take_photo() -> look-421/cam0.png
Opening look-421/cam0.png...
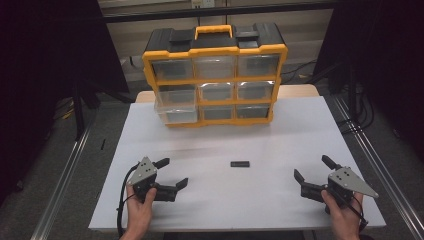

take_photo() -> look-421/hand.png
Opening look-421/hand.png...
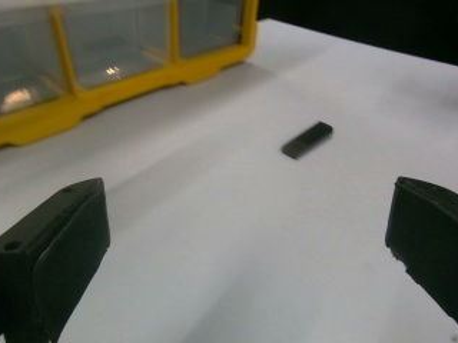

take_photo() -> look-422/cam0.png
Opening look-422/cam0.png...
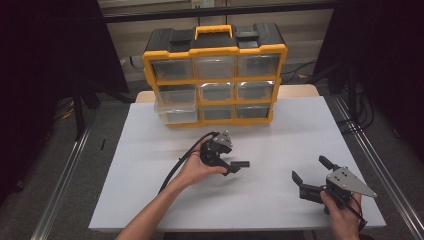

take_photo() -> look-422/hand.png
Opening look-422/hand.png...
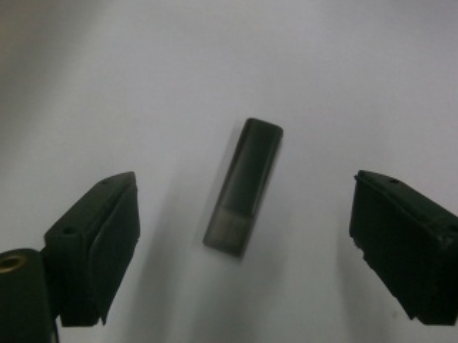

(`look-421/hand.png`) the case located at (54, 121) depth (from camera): 10.3 inches
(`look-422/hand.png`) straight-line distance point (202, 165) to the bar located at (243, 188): 0.9 inches
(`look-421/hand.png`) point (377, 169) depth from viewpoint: 10.8 inches
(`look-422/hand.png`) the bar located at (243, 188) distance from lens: 5.2 inches
